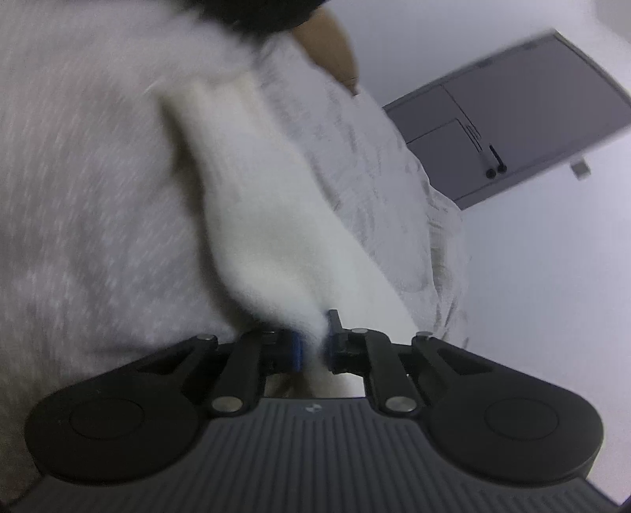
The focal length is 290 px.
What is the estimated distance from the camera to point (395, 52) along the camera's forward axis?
1252 millimetres

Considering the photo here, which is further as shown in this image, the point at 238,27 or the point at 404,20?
the point at 404,20

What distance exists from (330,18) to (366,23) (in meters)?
1.077

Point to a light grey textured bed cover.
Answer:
(79, 197)

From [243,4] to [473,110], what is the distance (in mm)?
1506

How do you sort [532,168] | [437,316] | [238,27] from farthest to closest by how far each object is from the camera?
1. [532,168]
2. [437,316]
3. [238,27]

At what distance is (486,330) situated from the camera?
3.422ft

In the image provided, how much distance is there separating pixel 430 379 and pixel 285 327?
0.056m

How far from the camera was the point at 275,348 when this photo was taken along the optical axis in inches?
3.66

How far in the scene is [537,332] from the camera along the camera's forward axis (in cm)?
90.6

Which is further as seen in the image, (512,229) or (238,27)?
(512,229)

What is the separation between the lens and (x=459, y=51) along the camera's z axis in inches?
48.68

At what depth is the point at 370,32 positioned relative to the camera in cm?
114.3

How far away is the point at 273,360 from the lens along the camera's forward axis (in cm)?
9.0

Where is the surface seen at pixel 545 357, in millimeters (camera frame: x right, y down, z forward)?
(904, 424, 857)

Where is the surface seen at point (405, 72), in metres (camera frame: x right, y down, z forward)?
(0.481, -1.006, 1.372)

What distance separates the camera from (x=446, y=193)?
1.288m

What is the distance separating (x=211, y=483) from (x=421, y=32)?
67.21 inches
